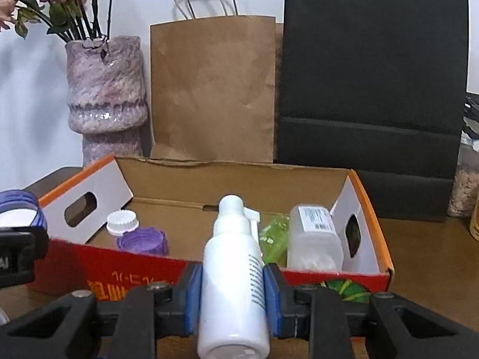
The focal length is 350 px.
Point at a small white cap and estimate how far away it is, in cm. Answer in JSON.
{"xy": [120, 223], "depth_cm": 40.2}
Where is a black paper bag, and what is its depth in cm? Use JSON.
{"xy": [374, 73], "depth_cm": 40.2}
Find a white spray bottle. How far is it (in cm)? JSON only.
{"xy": [234, 281], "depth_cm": 12.4}
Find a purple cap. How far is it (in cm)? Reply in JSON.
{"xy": [143, 240], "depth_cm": 35.2}
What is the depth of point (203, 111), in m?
0.511
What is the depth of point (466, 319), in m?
0.256
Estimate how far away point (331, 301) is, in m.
0.090
